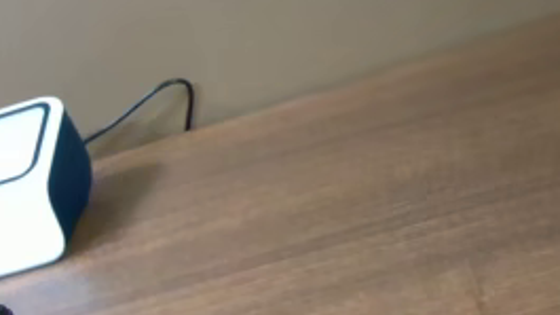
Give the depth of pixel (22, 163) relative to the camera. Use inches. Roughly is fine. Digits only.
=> 21
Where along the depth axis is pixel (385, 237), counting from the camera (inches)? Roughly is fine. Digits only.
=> 17
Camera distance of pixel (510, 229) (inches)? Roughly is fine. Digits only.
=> 15
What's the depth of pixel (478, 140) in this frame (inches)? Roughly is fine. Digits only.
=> 19
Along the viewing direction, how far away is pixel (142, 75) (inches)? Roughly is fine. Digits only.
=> 25
